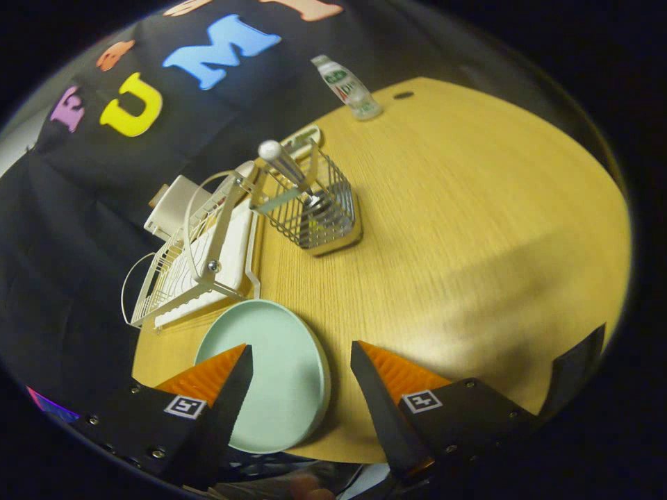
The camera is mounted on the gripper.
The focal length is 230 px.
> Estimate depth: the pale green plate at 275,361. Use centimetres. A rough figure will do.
Around 20 centimetres.
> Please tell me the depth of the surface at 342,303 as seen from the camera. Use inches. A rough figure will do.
Around 8 inches.
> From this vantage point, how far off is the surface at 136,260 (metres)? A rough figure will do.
Around 0.78 metres.
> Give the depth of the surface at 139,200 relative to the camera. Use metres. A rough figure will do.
Around 0.72 metres.
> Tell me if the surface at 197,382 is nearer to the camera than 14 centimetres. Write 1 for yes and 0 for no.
1
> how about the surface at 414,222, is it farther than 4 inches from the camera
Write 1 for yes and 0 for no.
1
